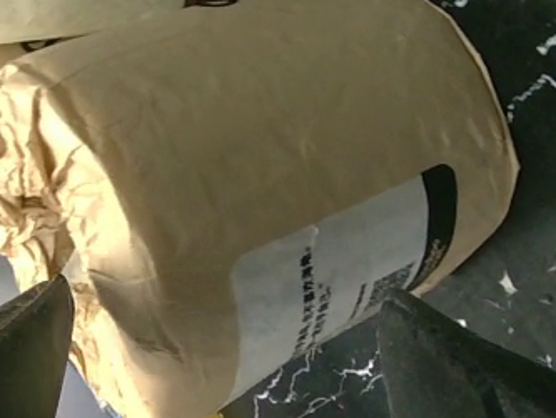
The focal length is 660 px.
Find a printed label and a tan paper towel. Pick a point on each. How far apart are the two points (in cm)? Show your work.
Printed label: pixel (303, 288), depth ≈ 15.0 cm
Tan paper towel: pixel (254, 164), depth ≈ 14.0 cm
Offset in the image plane ≈ 3.0 cm
Depth offset = 15.0 - 14.0 = 1.0 cm
Total distance = √(offset in the image plane² + depth offset²) = √(3.0² + 1.0²) = 3.2 cm
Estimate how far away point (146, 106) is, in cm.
13.5
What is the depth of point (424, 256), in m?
0.171
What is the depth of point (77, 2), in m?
0.195
